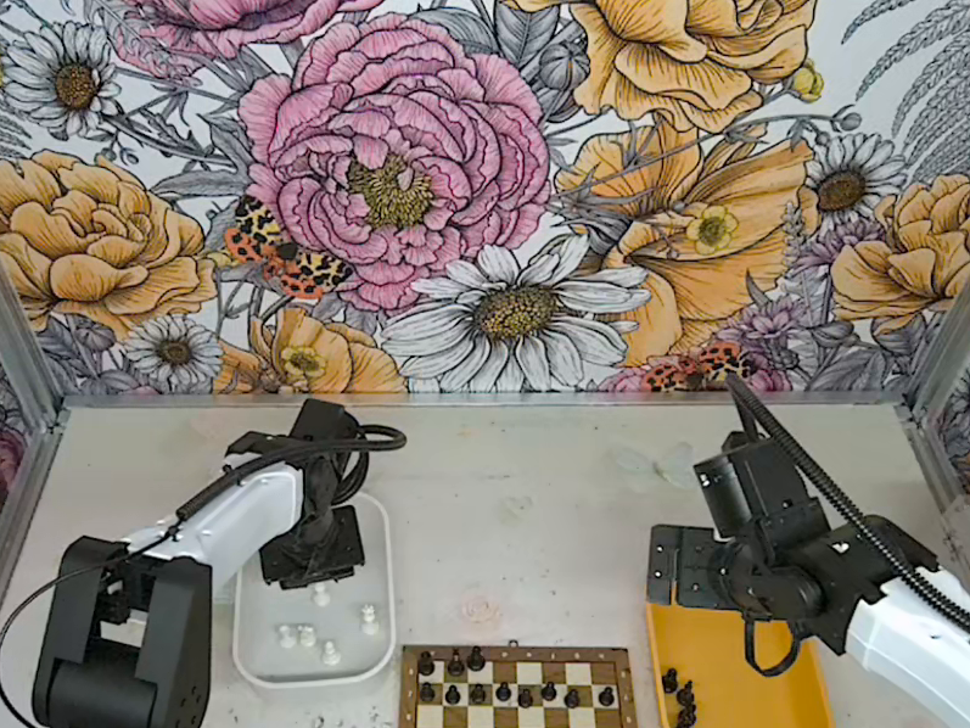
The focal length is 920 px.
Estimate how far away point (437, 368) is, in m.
1.257
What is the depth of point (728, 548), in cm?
72.9
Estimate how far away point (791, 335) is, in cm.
122.3
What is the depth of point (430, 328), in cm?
120.4
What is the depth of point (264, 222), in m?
1.083
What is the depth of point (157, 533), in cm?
61.0
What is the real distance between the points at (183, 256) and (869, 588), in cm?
87.2
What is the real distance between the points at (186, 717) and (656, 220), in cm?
79.1
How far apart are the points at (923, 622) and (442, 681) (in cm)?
52.8
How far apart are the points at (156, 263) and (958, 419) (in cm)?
105.6
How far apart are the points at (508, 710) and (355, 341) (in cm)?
53.9
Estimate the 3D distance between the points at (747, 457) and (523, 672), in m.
0.420
